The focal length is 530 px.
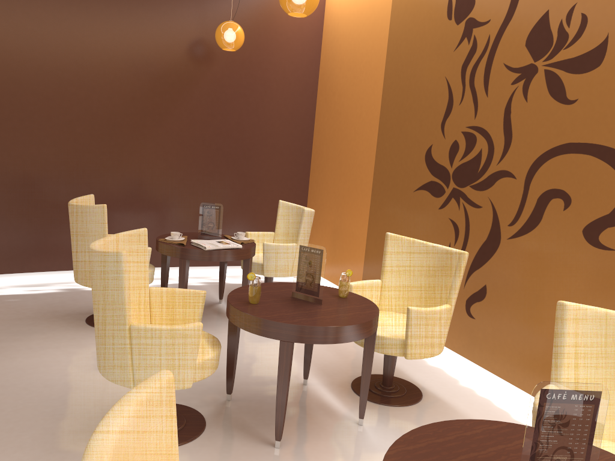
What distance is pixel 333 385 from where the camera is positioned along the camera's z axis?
359 cm

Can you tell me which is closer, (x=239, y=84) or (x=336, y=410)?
(x=336, y=410)

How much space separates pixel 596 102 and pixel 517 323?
1.48 metres

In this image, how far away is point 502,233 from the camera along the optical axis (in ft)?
12.2

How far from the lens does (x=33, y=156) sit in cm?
517

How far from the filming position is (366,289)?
3742 mm

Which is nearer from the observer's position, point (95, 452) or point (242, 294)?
point (95, 452)

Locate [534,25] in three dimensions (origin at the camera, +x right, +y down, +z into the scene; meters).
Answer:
(1.50, -1.35, 3.52)

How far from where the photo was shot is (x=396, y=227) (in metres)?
4.92

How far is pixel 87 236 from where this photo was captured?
4.01 m

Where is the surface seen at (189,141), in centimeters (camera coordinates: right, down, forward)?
(-132, -99, 597)

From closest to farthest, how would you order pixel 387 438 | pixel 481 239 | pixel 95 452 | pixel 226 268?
pixel 95 452 < pixel 387 438 < pixel 481 239 < pixel 226 268

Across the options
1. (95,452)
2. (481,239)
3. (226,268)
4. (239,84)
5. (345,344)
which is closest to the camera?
(95,452)

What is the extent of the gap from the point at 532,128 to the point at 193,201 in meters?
3.82

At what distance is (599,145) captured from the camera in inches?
121

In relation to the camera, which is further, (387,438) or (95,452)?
(387,438)

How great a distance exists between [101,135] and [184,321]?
10.4 ft

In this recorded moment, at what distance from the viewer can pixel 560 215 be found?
3.30 m

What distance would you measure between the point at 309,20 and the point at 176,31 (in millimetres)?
1607

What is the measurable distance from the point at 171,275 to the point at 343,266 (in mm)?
1988

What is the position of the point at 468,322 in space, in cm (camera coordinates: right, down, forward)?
(122, 69, 402)

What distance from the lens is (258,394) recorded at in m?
3.35

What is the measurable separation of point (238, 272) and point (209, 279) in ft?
1.85
